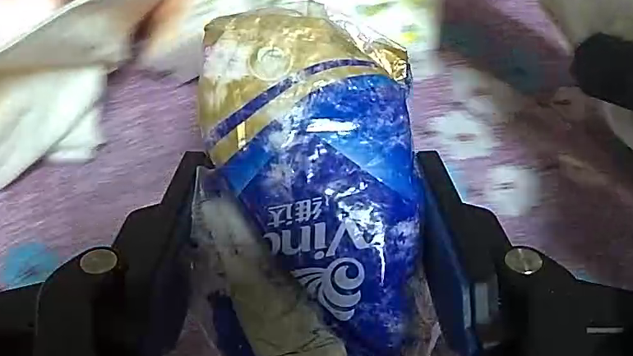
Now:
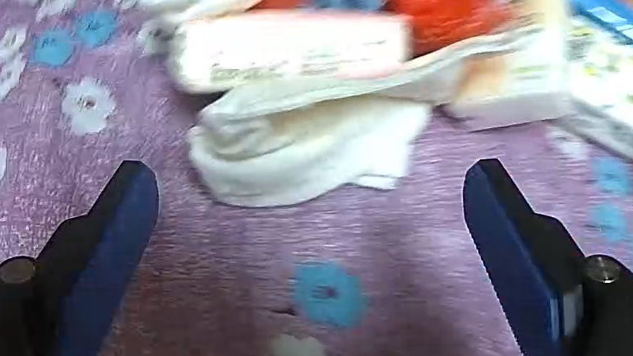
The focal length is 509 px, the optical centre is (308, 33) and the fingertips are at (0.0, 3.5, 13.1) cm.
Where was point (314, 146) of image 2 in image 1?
out of view
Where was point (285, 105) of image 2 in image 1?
out of view
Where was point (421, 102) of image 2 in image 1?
[92, 64]
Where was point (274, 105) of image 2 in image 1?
out of view
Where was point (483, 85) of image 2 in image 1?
[164, 33]
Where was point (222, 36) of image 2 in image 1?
out of view
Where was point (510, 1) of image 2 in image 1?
out of view
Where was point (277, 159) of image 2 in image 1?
out of view
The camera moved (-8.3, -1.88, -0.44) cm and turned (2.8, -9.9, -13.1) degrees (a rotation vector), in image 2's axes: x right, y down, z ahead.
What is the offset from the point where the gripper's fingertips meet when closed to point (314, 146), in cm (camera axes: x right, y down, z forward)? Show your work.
Same point in image 1: out of view, so can't triangulate
Estimated depth ~ 15.5 cm
Right of the camera = (x - centre x) * depth / focal length = (314 - 308) * 15.5 / 509 = 0.2 cm
Down from the camera = (y - centre y) * depth / focal length = (146 - 33) * 15.5 / 509 = 3.4 cm
Offset = (right, down, depth) - fingertips = (0.2, 3.4, 15.5) - (0.0, 3.5, 13.1) = (0.2, -0.1, 2.4) cm
Would closing now pinch that exact spot? no
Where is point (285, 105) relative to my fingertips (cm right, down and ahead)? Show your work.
Same point in image 1: out of view, so can't triangulate
Estimated depth ~ 13.1 cm
Right of the camera = (x - centre x) * depth / focal length = (285 - 308) * 13.1 / 509 = -0.6 cm
Down from the camera = (y - centre y) * depth / focal length = (105 - 33) * 13.1 / 509 = 1.9 cm
Offset = (right, down, depth) - fingertips = (-0.6, 1.9, 13.1) - (0.0, 3.5, 13.1) = (-0.6, -1.6, 0.0) cm
Would closing now pinch that exact spot? maybe
